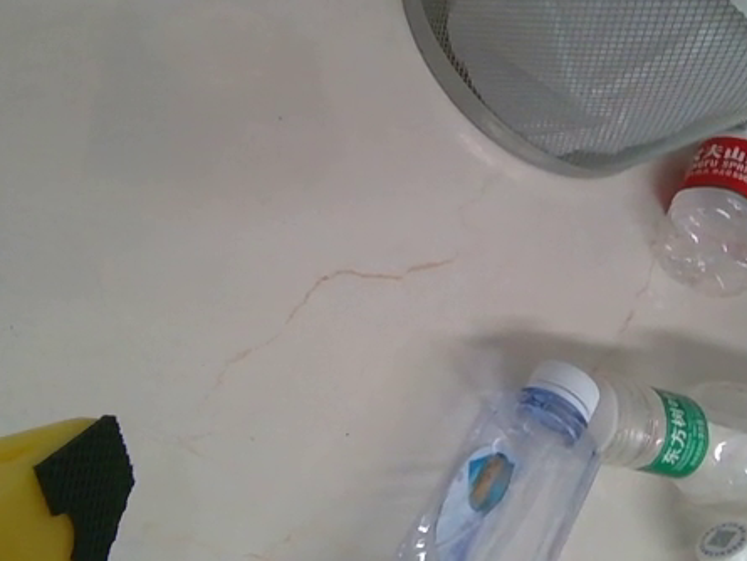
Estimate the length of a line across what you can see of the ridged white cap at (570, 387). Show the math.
Physical size ~ 3.0 cm
Opposite edges: (538, 367), (596, 404)
Apparent size = sqrt((596 - 538)**2 + (404 - 367)**2) = 69 px
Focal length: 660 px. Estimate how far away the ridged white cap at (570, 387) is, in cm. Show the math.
Distance = focal length * physical size / apparent size = 660 * 3.0 / 69 = 28.7 cm
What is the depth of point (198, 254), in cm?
27.0
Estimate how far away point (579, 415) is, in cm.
28.9
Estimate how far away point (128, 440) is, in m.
0.235
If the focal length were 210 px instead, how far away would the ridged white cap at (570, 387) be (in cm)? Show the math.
Distance = focal length * physical size / apparent size = 210 * 3.0 / 69 = 9.1 cm
